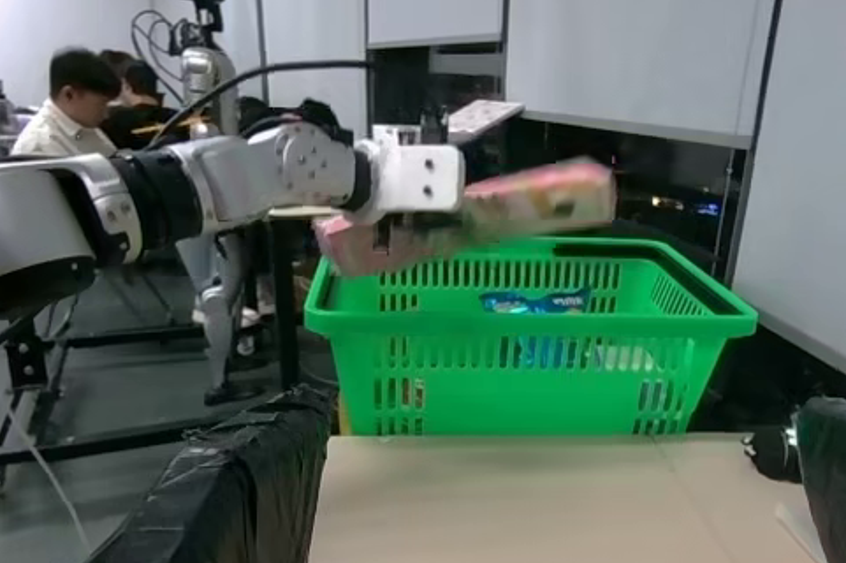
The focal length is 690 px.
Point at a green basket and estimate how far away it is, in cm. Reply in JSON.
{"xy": [426, 361], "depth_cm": 61.6}
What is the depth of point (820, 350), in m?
1.07
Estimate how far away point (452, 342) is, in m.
0.61
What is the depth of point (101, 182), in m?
0.38
